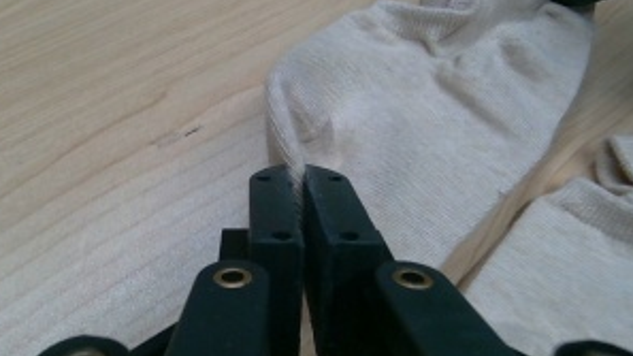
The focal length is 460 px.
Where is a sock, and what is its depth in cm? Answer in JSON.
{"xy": [420, 96], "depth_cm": 16.2}
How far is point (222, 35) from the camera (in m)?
0.20
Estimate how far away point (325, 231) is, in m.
0.08
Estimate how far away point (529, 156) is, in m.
0.15
